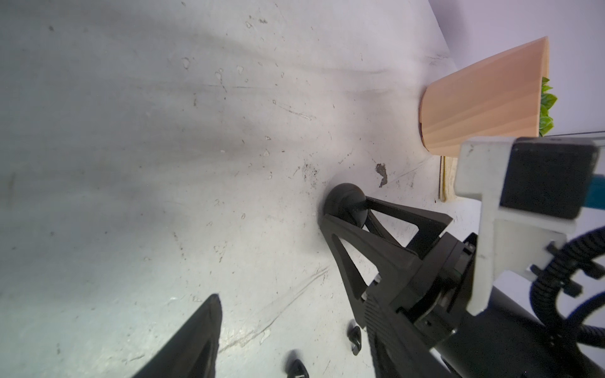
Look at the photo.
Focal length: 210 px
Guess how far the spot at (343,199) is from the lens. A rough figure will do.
around 7 inches

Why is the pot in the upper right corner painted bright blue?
The pot isn't blue; it's a peach or light orange colour.

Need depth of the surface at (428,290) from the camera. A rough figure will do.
around 5 inches

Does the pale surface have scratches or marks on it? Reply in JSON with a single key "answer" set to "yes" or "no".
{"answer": "yes"}

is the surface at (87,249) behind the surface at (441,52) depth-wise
nope

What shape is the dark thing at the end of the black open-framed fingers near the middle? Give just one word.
Round

